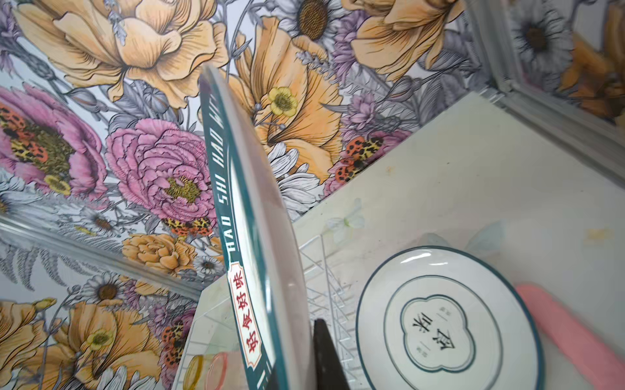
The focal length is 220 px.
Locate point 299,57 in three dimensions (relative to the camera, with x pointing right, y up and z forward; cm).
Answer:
(-1.3, 26.5, 41.5)

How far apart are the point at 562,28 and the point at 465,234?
0.892 feet

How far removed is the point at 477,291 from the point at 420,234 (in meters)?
0.12

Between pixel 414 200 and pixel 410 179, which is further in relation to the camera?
pixel 410 179

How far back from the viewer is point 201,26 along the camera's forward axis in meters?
0.39

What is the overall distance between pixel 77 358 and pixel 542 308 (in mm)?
1089

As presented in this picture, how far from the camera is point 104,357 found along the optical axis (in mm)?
703

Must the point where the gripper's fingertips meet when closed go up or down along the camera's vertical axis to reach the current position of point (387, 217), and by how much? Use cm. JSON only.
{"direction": "up", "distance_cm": 3.0}

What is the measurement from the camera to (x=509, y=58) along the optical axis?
0.39 m

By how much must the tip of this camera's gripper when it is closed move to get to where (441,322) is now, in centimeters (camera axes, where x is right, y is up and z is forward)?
(17.1, -8.6, 17.9)

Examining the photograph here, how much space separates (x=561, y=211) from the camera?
25.7 cm

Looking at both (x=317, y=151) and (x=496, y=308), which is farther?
(x=317, y=151)

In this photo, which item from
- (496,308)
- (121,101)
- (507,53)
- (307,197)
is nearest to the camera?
(496,308)

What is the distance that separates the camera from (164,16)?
377mm

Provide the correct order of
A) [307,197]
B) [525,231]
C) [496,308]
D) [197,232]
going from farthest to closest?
[197,232]
[307,197]
[525,231]
[496,308]

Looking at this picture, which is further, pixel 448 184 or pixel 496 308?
pixel 448 184

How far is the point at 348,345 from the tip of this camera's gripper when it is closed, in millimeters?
322

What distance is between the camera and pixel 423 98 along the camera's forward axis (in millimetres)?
470

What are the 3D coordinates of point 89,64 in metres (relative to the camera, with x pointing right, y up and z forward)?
(-0.420, 0.259, 0.425)

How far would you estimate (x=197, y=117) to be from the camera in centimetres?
49.0

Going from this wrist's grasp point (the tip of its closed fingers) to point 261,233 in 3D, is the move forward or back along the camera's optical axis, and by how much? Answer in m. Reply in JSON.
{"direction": "back", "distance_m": 0.029}

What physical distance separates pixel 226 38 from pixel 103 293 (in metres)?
0.90

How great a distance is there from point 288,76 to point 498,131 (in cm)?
37.9

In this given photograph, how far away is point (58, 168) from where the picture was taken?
0.58 m

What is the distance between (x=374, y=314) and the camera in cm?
33.1

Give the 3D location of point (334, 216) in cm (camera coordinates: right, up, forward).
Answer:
(7.1, -2.5, 54.9)

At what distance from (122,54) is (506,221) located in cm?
68.6
